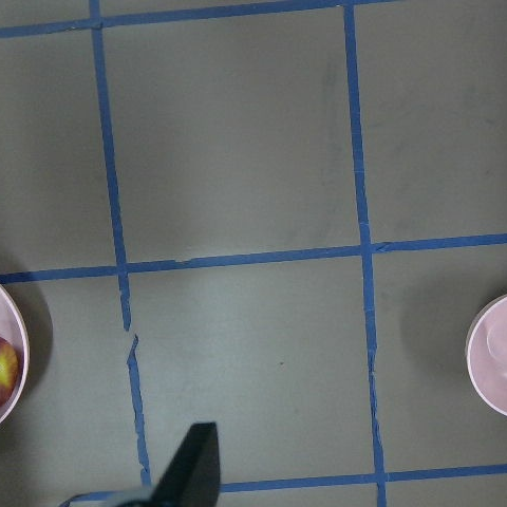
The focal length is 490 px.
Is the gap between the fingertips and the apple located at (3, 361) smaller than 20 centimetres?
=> No.
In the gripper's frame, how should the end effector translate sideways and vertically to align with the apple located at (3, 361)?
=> Left 32.5 centimetres, then down 7.6 centimetres.
